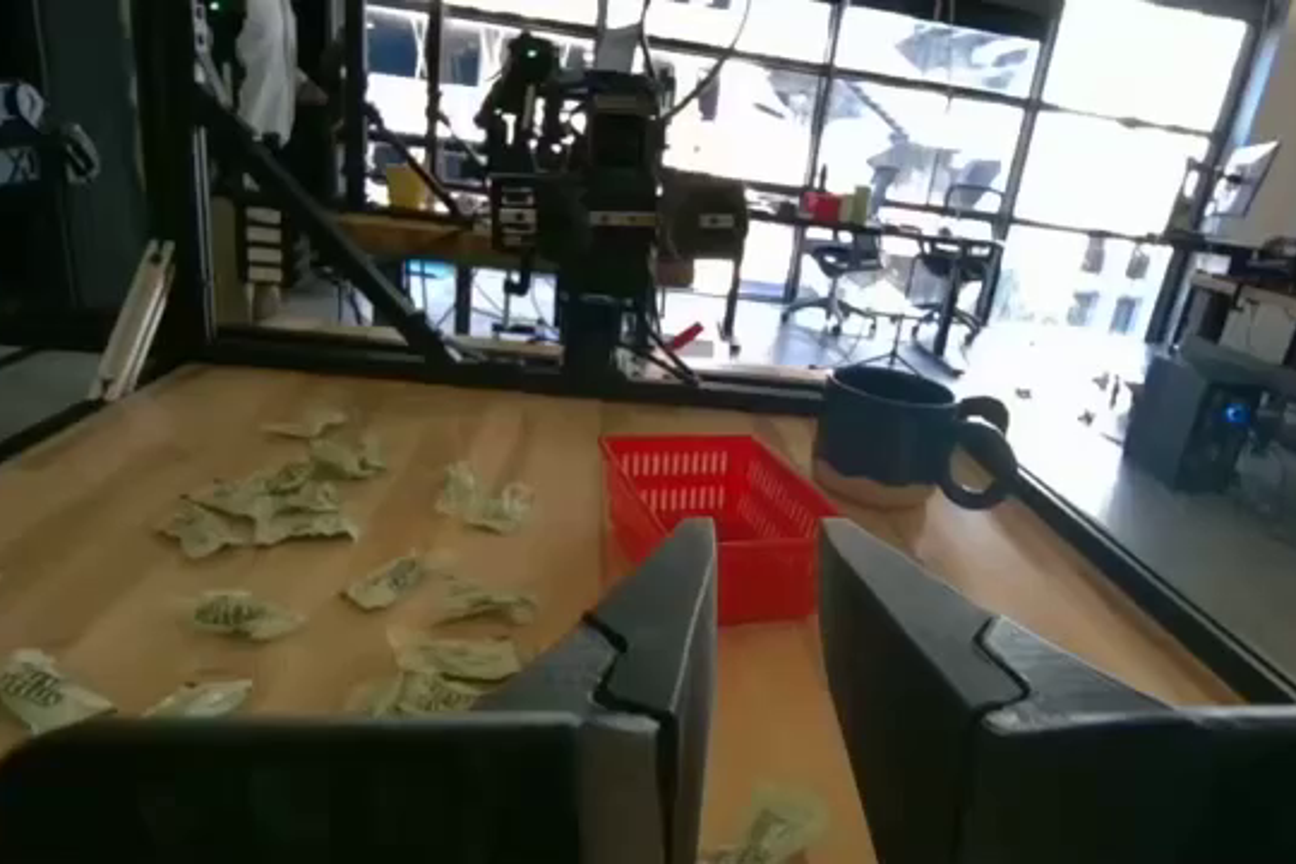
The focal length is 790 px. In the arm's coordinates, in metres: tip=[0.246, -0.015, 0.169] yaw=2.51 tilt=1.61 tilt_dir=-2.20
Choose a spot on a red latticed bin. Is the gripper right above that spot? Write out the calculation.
Red latticed bin: pixel (678, 476)
Going straight down, the gripper lands: below the image
Offset right in the image ≈ -0.017 m
Offset up in the image ≈ 0.391 m
Image right, in the arm's axes = (cos(yaw), sin(yaw)) = (cos(2.51), sin(2.51)) = (-0.807, 0.590)
Image up, in the arm's axes = (-sin(yaw), cos(yaw)) = (-0.590, -0.807)
Move = offset right · image right + offset up · image up = -0.017 · (-0.807, 0.590) + 0.391 · (-0.590, -0.807) = (-0.217, -0.326) m
Target = tip + move = (0.246, -0.015) + (-0.217, -0.326) = (0.029, -0.341) m
Length of the move = √((-0.217)² + (-0.326)²) = 0.392 m
Lined up (within 0.02 m)? 0.392 ≥ 0.02, so no
